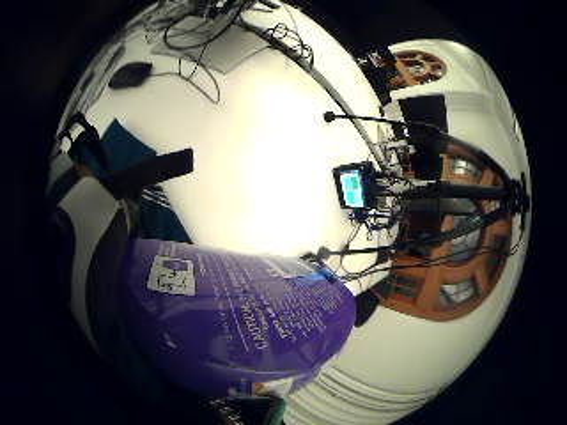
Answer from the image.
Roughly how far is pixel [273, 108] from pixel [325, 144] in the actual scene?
17.8 cm
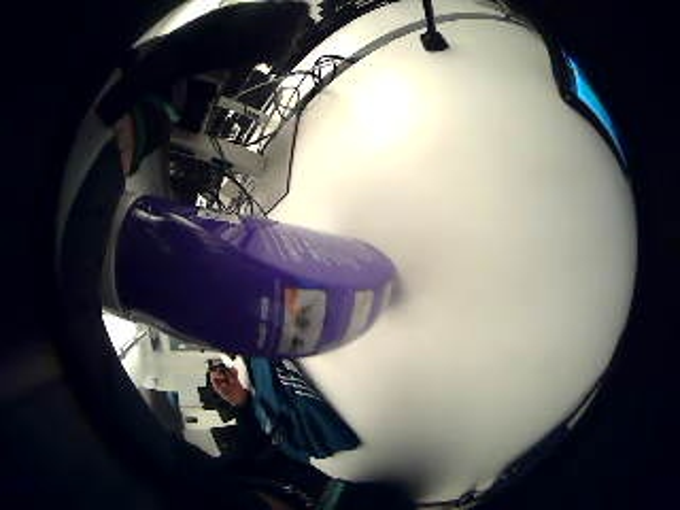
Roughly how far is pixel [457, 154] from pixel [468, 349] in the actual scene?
12.9 cm
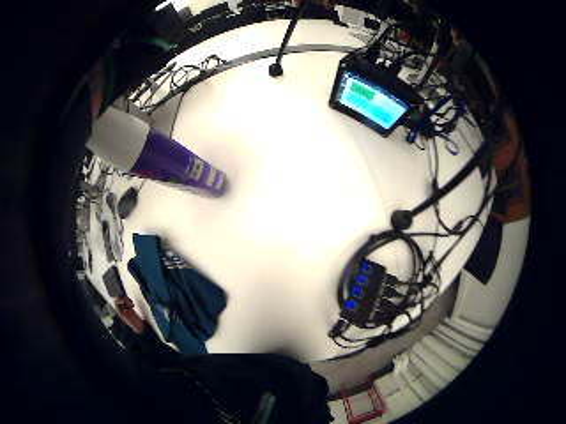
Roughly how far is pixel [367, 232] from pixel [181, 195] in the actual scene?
33.8 cm
